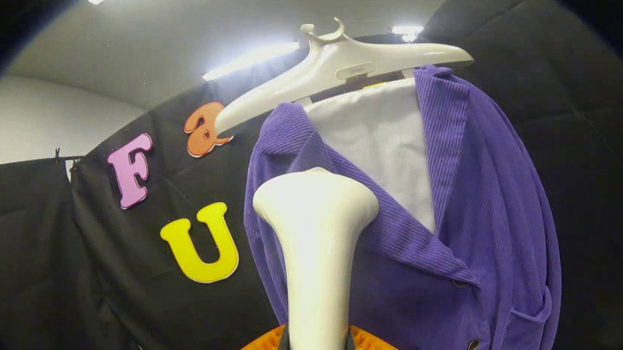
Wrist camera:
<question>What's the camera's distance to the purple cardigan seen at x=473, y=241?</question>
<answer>Somewhere near 0.19 meters.</answer>
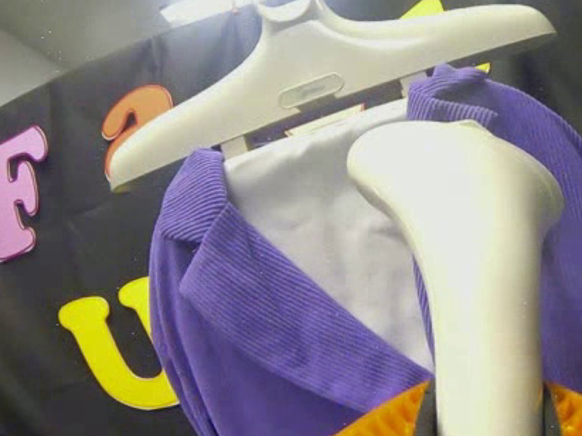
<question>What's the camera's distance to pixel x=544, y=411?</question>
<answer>Somewhere near 0.10 meters.</answer>
